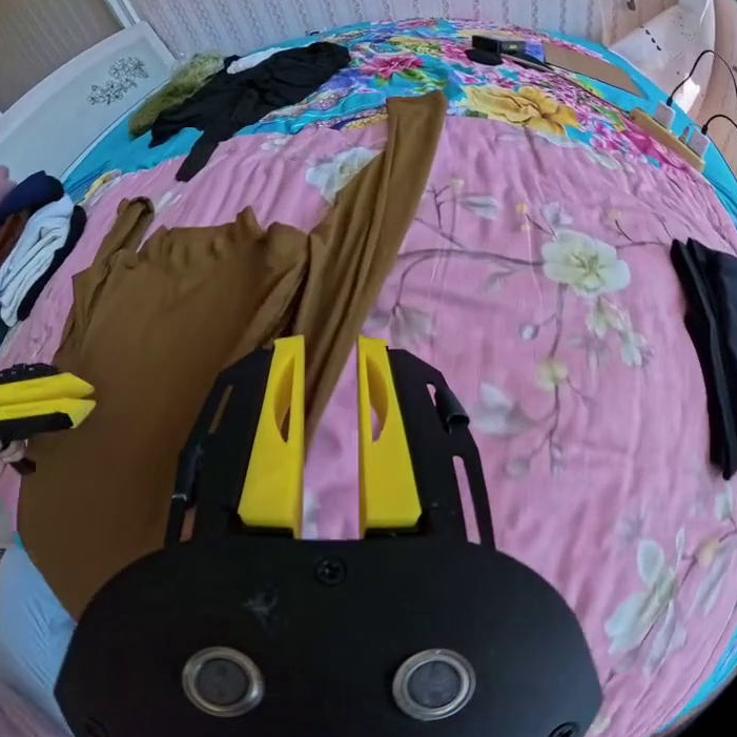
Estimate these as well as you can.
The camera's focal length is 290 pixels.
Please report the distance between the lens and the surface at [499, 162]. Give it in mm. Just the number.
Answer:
276
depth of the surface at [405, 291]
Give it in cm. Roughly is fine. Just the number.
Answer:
24
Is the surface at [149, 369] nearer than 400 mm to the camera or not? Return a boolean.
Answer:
True
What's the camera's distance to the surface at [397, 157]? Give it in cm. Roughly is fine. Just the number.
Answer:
28
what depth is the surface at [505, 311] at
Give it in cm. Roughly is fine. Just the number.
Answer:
22
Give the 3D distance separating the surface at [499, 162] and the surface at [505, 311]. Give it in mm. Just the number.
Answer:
207
